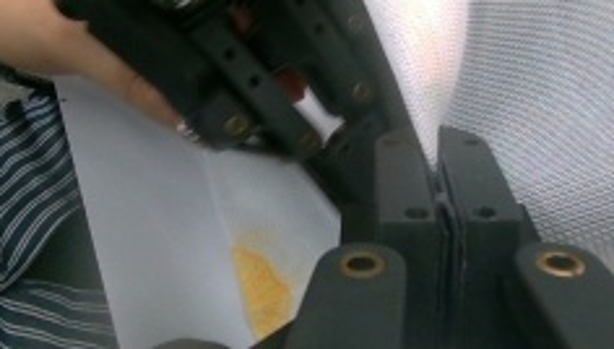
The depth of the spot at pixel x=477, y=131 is 5.1 inches.
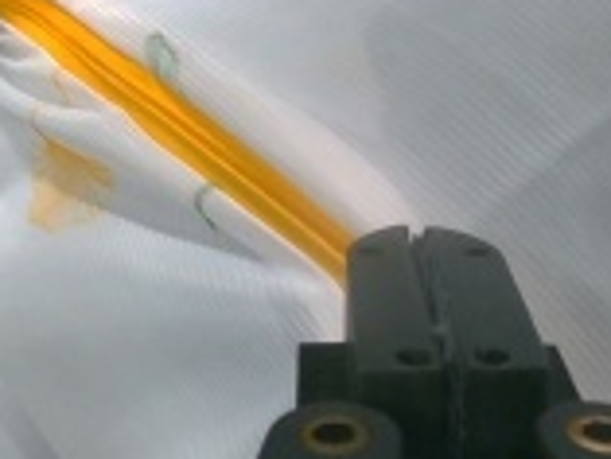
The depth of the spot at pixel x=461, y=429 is 3.0 inches.
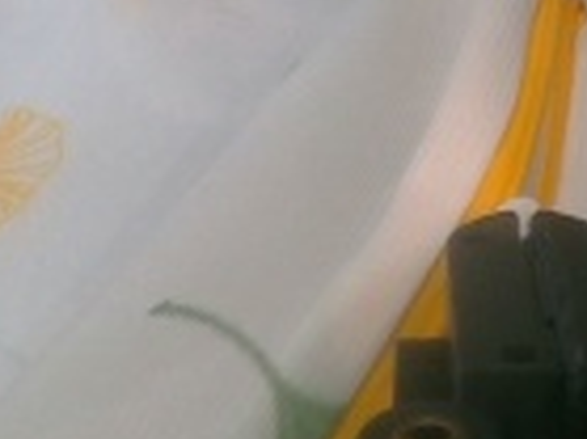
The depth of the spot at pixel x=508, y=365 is 3.1 inches.
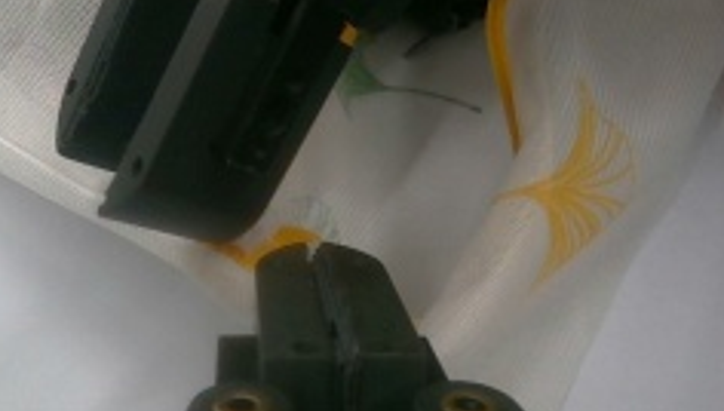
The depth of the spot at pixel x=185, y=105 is 3.9 inches.
